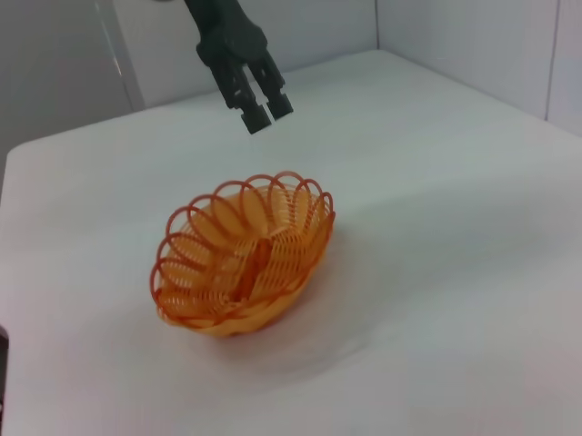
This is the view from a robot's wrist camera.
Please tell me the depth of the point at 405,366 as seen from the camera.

35.3 cm.

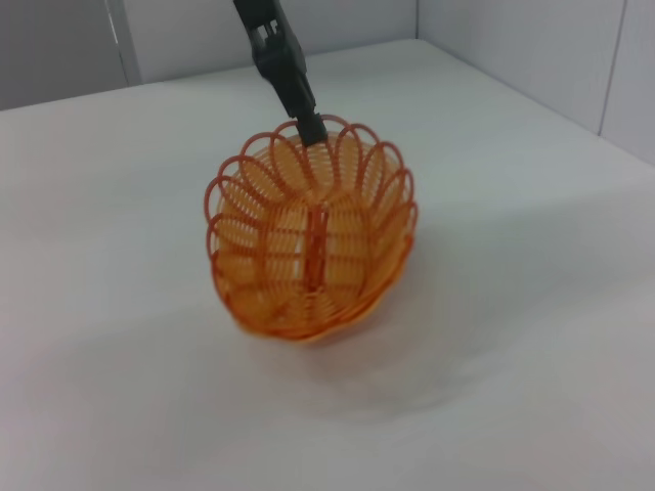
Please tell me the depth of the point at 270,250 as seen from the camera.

42.7 cm.

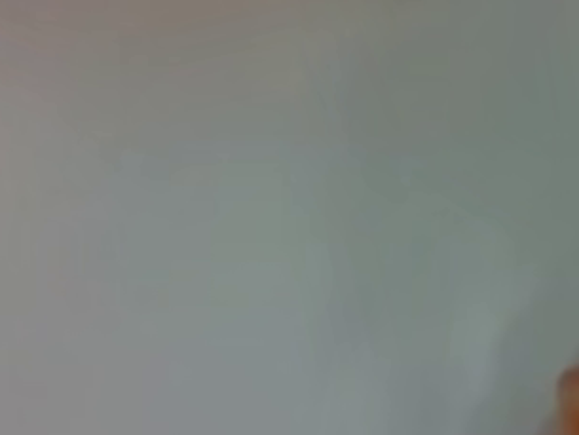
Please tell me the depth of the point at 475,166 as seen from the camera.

23.7 cm.

